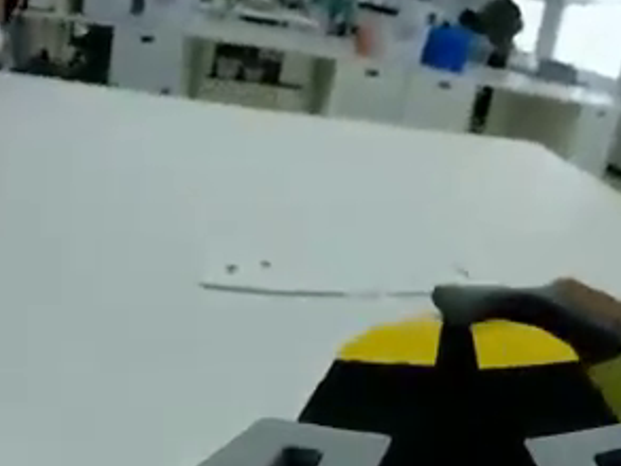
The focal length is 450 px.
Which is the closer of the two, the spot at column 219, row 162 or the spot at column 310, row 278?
the spot at column 310, row 278

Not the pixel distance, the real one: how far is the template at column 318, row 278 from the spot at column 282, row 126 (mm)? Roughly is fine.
507 mm

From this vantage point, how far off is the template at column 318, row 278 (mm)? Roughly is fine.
423 mm

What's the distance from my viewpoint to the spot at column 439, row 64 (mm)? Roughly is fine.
2291 mm

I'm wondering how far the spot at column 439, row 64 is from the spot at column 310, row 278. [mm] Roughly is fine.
2221 mm

